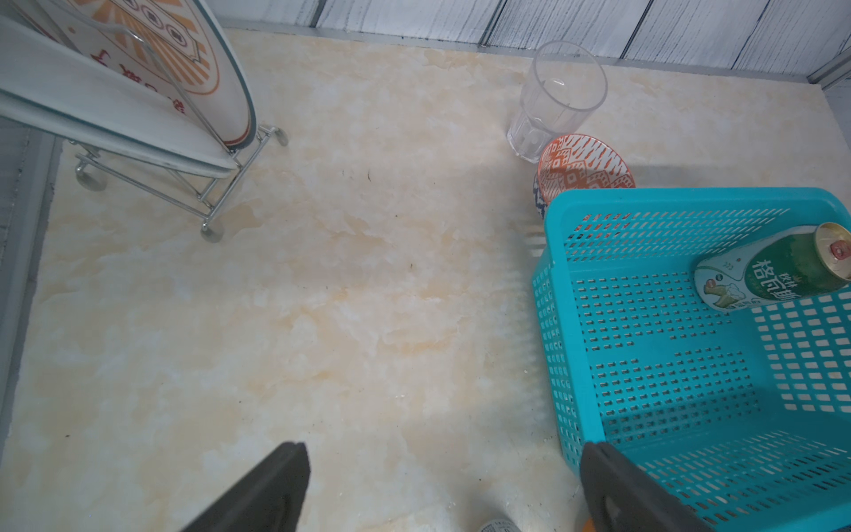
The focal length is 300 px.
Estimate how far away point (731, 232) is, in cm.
32.8
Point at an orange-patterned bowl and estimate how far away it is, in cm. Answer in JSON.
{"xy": [580, 163], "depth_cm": 33.7}
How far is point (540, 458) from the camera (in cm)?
28.8
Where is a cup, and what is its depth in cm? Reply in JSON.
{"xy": [563, 69], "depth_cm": 32.4}
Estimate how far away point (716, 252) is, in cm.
36.5
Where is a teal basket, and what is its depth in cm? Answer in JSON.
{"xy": [716, 396], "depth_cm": 33.9}
